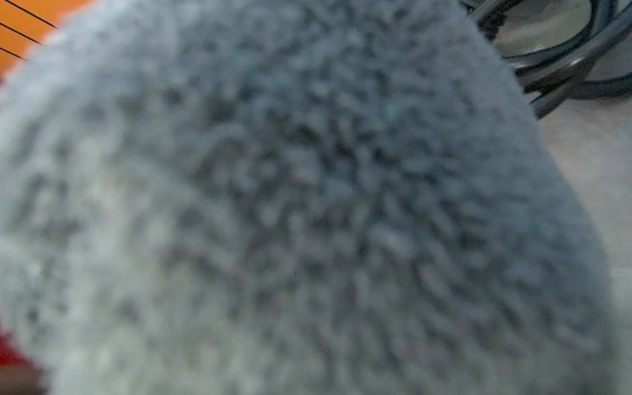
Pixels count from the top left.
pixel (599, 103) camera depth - 151 mm
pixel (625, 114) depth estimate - 145 mm
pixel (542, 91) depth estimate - 146 mm
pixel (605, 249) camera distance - 141 mm
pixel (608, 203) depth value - 143 mm
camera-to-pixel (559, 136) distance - 157 mm
